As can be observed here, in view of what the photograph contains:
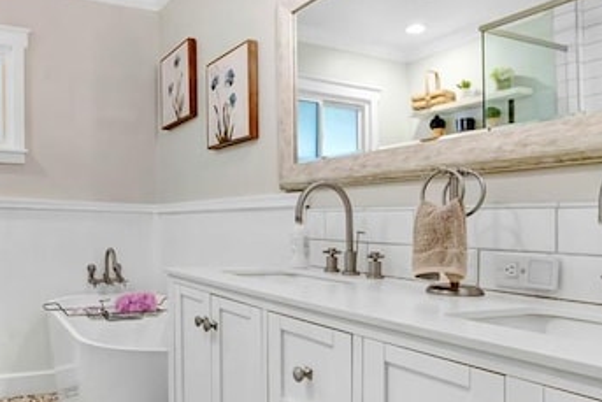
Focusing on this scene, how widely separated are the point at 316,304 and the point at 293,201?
45.8 inches

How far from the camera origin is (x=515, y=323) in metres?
1.12

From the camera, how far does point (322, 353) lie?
1.02 m

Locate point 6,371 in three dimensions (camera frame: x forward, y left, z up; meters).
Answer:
(2.80, 1.75, -1.01)

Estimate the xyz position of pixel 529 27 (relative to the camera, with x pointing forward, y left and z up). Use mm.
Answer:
(1345, -502, 389)

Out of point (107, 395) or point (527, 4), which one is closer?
point (527, 4)

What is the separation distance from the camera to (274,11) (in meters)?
2.32

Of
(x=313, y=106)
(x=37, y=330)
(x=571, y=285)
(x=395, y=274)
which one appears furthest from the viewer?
(x=37, y=330)

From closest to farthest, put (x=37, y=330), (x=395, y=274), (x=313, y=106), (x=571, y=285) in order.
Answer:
(x=571, y=285) → (x=395, y=274) → (x=313, y=106) → (x=37, y=330)

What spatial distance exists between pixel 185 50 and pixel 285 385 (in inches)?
93.0

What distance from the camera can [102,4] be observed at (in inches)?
132

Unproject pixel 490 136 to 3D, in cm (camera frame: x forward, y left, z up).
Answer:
(142, -45, 15)

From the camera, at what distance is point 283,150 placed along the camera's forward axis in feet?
7.16

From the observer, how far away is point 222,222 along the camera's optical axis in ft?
8.73

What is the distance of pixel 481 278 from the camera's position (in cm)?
139

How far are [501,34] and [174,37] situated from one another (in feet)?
7.71

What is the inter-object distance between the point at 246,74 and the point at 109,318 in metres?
1.46

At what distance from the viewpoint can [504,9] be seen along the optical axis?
140 centimetres

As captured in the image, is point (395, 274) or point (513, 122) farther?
point (395, 274)

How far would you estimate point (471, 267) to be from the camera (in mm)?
1422

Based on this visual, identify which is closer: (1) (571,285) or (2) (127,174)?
(1) (571,285)

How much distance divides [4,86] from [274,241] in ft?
6.60

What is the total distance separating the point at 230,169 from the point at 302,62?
73 centimetres
